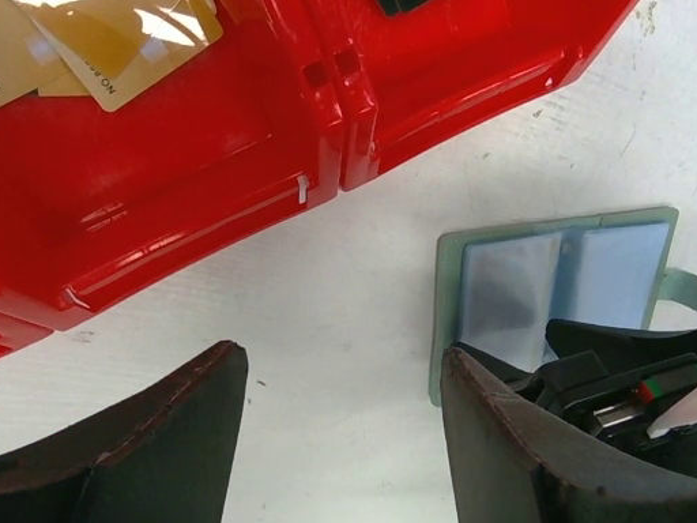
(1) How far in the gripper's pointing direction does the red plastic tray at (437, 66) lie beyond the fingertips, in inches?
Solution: Looking down the gripper's axis, the fingertips are behind the red plastic tray at (437, 66) by 6.2 inches.
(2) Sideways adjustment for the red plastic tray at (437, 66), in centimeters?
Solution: Compared with the fingertips, the red plastic tray at (437, 66) sits off to the side by 3.7 centimeters right.
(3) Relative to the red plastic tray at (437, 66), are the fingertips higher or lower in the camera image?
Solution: In the camera image, the fingertips appear lower than the red plastic tray at (437, 66).
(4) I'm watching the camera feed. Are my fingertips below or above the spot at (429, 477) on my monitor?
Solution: In the picture, the fingertips are above the spot at (429, 477).
